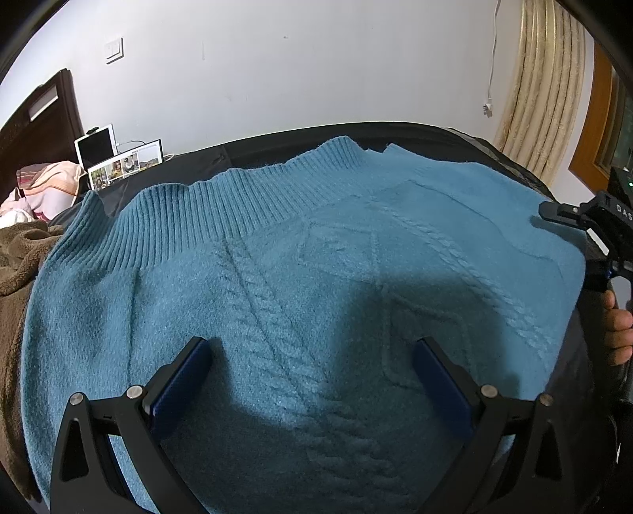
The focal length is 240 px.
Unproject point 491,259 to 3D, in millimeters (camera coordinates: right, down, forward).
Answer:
(133, -6, 144)

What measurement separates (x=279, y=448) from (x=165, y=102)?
977mm

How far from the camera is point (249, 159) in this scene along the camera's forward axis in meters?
0.280

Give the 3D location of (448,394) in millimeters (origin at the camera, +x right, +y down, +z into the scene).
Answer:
(51, 47, 71)

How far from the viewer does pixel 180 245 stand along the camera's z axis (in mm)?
154

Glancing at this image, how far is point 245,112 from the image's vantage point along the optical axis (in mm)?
705

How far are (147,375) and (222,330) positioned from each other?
0.047m

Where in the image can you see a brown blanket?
[16, 257]

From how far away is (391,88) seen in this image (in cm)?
69.6

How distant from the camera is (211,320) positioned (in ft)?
0.378

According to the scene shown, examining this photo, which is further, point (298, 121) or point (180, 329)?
point (298, 121)

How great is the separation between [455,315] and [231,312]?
121 mm

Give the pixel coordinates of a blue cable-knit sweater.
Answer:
(301, 253)

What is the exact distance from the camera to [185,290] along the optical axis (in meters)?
0.128

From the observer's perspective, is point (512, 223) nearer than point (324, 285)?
No

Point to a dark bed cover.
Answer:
(510,166)

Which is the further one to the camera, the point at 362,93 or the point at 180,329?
the point at 362,93

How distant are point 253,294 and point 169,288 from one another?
0.184ft

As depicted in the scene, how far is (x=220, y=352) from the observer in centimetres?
10.5

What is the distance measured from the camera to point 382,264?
0.139 m
